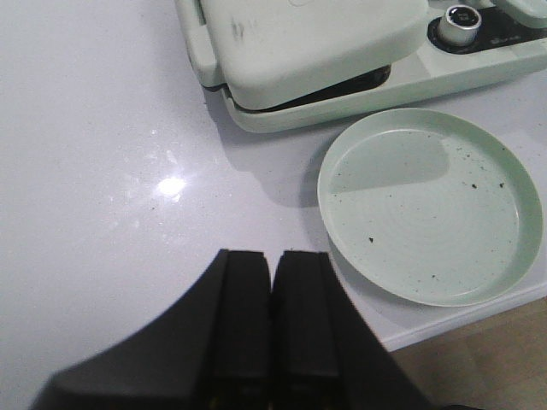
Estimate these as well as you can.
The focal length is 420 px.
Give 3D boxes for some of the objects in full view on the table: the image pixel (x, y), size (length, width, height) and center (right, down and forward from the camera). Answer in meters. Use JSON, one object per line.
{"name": "light green plate", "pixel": [430, 207], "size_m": [0.180, 0.172, 0.017], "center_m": [0.131, -0.005, 0.364]}

